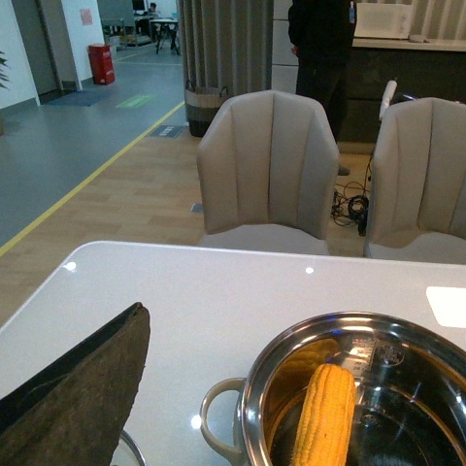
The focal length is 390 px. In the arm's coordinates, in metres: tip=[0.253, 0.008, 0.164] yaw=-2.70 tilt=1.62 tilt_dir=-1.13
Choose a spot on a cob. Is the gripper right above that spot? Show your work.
Cob: at (323, 434)
Spot straight below the gripper: below the picture
Gap right in the picture: about 0.042 m
Gap up in the picture: about 0.133 m
Picture right, in the arm's axes = (cos(yaw), sin(yaw)) = (cos(-2.70), sin(-2.70)) = (-0.904, -0.427)
Picture up, in the arm's axes = (-sin(yaw), cos(yaw)) = (0.427, -0.904)
Move = gap right * picture right + gap up * picture up = 0.042 * (-0.904, -0.427) + 0.133 * (0.427, -0.904) = (0.019, -0.138) m
New position = tip + move = (0.253, 0.008) + (0.019, -0.138) = (0.272, -0.130) m
Length of the move = sqrt(0.019^2 + (-0.138)^2) = 0.139 m
Lined up (within 0.02 m)? 0.139 >= 0.02, so no
